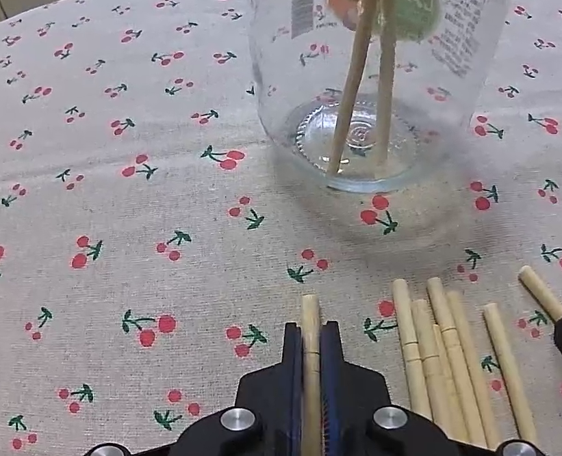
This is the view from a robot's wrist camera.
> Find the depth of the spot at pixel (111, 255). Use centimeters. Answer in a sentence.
Seen from the camera, the spot at pixel (111, 255) lies at a depth of 15.0 centimeters.
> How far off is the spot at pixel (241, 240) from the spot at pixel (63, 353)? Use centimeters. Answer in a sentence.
The 3D distance between the spot at pixel (63, 353) and the spot at pixel (241, 240) comes to 7.7 centimeters.
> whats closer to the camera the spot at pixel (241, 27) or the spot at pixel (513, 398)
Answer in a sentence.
Of the spot at pixel (241, 27) and the spot at pixel (513, 398), the one in front from the camera's view is the spot at pixel (513, 398).
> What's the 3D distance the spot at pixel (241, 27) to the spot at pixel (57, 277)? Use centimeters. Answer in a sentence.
The segment joining the spot at pixel (241, 27) and the spot at pixel (57, 277) has a length of 17.5 centimeters.
